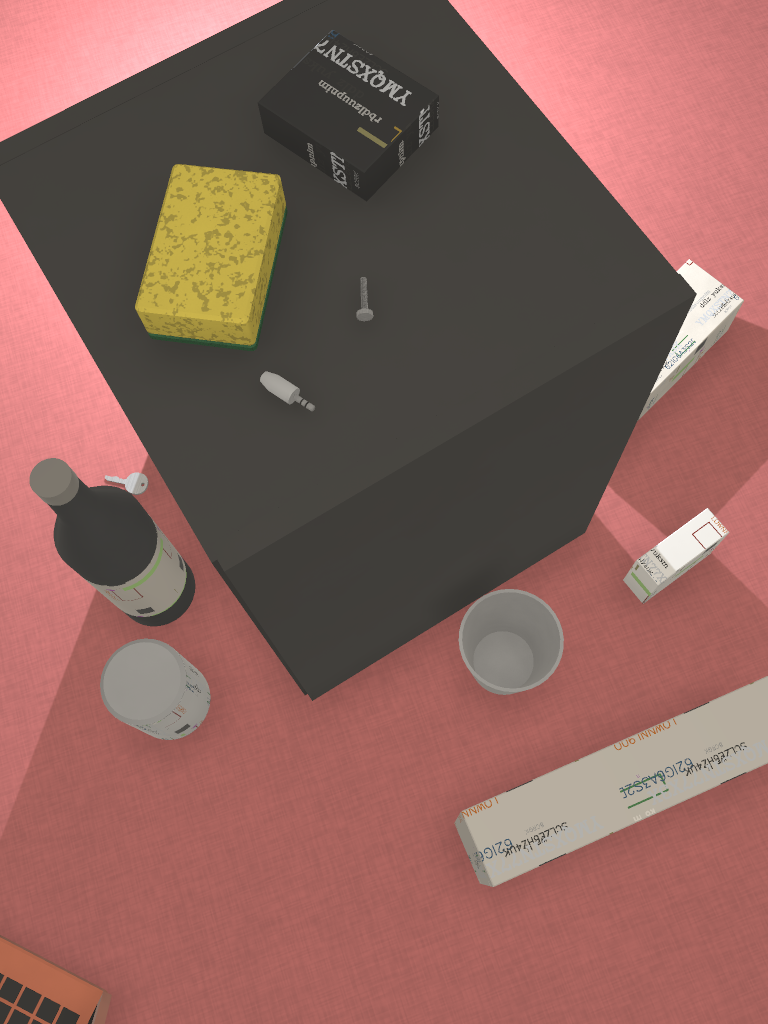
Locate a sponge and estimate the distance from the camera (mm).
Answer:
(213, 257), 568 mm

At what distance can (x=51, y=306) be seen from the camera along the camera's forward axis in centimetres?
111.3

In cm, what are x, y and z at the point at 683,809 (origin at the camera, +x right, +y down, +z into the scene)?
(26.9, 26.8, 91.2)

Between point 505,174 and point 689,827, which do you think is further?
point 689,827

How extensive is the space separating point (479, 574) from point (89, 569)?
1.086 ft

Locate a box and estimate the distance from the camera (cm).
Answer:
(617, 785), 73.2 cm

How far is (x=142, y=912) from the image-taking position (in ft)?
2.96

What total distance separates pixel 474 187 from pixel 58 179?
259 mm

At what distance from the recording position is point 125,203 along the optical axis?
0.62 m

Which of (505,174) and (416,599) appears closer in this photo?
(505,174)

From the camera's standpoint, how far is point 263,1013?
2.857 ft

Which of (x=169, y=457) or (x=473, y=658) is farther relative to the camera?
(x=473, y=658)

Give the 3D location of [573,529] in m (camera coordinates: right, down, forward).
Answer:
(0.179, 0.017, 0.958)

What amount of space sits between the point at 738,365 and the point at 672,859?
500mm

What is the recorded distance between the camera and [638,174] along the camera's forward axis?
3.739 feet

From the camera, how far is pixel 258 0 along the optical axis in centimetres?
124.6

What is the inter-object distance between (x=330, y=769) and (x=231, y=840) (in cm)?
10.9

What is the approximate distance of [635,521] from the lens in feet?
3.29

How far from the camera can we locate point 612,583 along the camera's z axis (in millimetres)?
984
